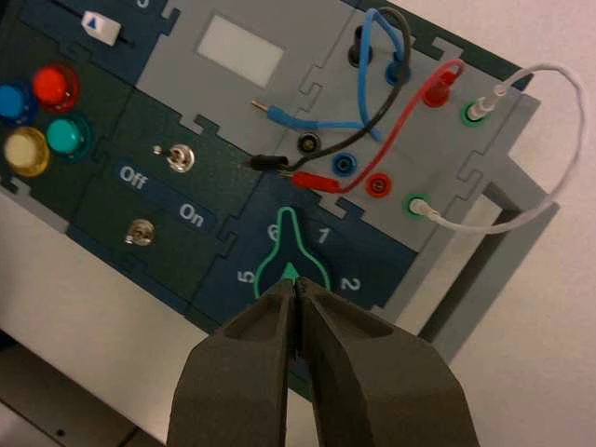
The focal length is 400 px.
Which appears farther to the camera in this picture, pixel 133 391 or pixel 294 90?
pixel 133 391

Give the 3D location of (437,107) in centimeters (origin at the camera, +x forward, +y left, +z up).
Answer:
(21.9, -7.4, 6.3)

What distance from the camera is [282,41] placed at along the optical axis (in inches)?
9.00

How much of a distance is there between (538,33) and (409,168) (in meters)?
0.16

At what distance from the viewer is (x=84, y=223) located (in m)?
0.25

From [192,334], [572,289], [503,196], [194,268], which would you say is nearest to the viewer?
[503,196]

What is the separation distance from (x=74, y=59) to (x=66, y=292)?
0.22m

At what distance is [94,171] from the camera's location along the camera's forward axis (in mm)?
249

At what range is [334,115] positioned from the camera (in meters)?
0.23

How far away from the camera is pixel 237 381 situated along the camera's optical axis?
0.07 metres

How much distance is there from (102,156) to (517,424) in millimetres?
355

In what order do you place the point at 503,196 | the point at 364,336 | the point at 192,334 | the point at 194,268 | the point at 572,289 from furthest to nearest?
the point at 192,334, the point at 572,289, the point at 194,268, the point at 503,196, the point at 364,336

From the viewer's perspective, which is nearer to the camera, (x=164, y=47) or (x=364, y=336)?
(x=364, y=336)

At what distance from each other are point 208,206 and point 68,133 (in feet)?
0.34

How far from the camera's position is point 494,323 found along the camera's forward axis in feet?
1.00

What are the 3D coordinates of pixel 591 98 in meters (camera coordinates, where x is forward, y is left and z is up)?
(0.288, -0.202, 0.087)

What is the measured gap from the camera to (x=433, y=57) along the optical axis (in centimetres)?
21.8

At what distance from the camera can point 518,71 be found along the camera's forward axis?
7.93 inches

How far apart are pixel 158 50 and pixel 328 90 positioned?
0.11 m

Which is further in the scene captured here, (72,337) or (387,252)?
(72,337)

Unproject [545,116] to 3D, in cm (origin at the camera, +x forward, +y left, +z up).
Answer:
(29.3, -17.4, 7.6)

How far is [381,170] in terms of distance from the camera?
22.4 cm

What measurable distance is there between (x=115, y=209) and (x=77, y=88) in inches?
3.27
